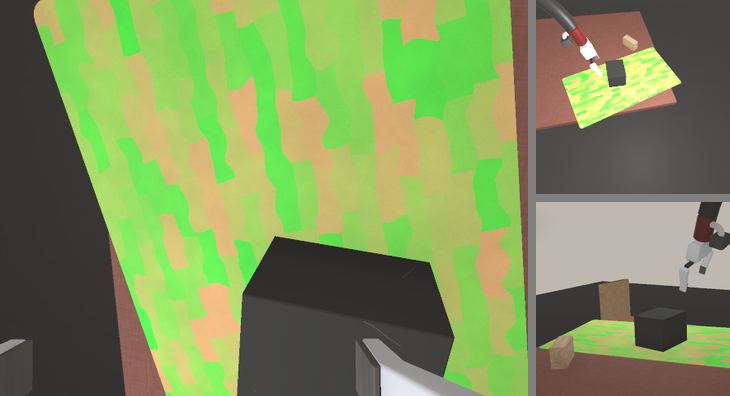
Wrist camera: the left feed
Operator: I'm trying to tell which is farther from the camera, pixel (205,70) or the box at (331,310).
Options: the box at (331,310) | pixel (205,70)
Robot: pixel (205,70)
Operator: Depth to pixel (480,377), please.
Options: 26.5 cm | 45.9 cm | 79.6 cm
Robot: 26.5 cm
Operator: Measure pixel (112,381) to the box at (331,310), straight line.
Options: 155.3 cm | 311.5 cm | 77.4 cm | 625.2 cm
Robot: 155.3 cm
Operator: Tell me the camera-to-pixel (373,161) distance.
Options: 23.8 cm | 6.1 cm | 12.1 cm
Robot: 23.8 cm
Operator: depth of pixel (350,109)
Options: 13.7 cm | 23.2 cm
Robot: 23.2 cm
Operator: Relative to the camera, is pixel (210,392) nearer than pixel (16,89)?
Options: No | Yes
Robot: Yes
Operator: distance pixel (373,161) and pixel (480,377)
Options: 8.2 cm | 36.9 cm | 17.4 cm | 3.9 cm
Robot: 17.4 cm
